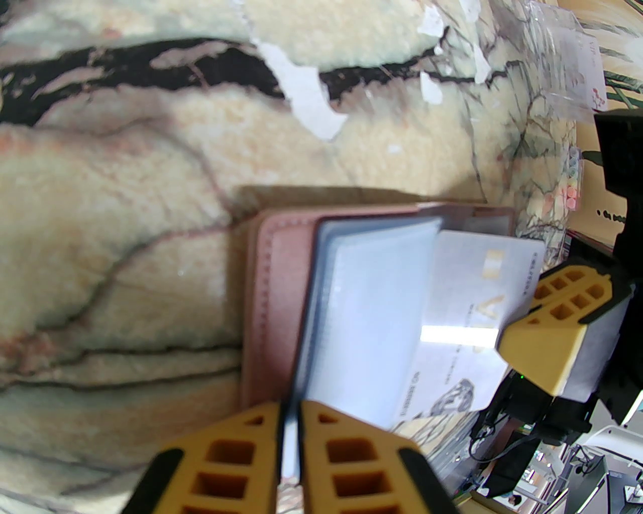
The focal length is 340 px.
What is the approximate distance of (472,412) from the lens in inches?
10.39

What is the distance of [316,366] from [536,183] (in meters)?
0.245

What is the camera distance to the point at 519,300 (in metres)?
0.110

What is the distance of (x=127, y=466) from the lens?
0.069 meters

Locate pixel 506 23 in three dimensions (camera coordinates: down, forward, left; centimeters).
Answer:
(-14.4, 13.9, -13.9)

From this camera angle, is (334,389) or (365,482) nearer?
(365,482)

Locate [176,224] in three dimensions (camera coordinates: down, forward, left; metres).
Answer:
(-0.005, 0.065, 0.023)

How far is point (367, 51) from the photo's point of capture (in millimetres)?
82

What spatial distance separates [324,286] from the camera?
79 millimetres

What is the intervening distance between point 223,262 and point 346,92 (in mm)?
54

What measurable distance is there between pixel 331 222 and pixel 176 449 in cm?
6.4

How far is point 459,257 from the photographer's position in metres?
0.104

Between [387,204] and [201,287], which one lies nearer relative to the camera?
[201,287]

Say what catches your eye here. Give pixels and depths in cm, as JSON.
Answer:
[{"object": "open card holder", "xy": [273, 300], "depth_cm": 7.6}, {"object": "grey-white card", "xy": [476, 300], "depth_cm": 11.0}]

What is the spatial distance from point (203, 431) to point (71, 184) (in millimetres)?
62

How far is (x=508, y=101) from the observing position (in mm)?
149

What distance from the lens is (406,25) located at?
3.47 inches

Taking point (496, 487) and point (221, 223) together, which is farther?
point (496, 487)
